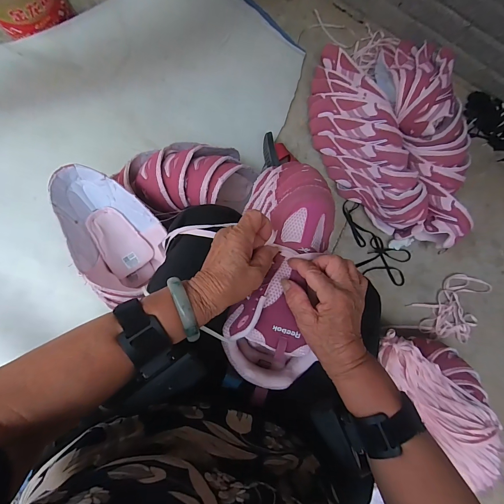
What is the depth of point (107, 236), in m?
0.486
